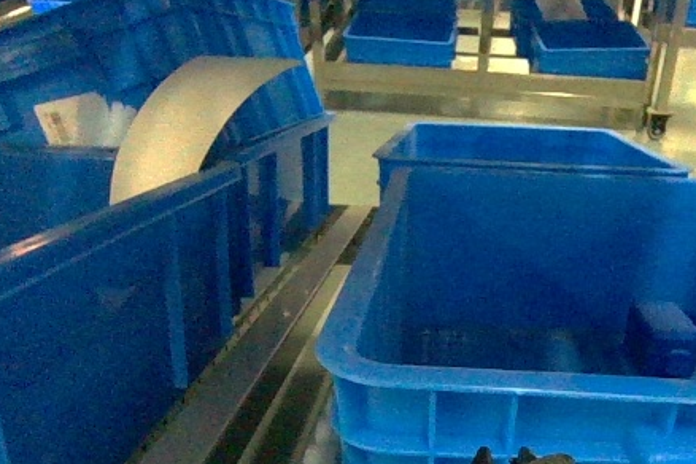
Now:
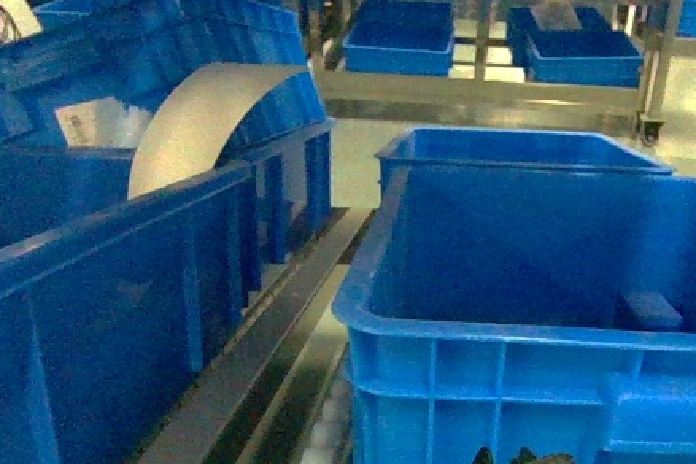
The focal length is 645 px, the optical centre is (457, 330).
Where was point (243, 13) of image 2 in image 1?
[235, 3]
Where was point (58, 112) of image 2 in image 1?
[37, 108]
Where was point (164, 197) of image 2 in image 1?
[145, 205]
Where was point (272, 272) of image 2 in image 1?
[266, 275]
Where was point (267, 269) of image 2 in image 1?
[261, 272]
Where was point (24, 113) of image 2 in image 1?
[1, 110]
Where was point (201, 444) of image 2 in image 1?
out of view
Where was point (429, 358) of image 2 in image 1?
[429, 411]
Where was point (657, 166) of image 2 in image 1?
[671, 166]
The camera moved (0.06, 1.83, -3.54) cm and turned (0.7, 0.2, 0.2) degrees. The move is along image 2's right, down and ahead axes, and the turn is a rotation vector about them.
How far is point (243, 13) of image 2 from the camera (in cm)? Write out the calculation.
In image 1: (235, 3)
Lens distortion: small
Without the rotation = (235, 3) rotated by (-0.7, -0.2, -0.2) degrees = (233, 13)
Shift in x = 233 - 243 = -10 px
Pixels from centre = 233 - 457 = -224 px
Depth = (focal length × move right - pixels from centre × move ahead) / shift = (645 × 0.06 - (-224) × (-3.54)) / (-10) = (38.7 - 792.96) / (-10) = -754.26 / (-10) = 75.4 cm
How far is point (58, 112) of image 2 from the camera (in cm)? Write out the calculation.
In image 1: (37, 108)
Lens distortion: too large to triangulate
Depth ≈ 65.0 cm
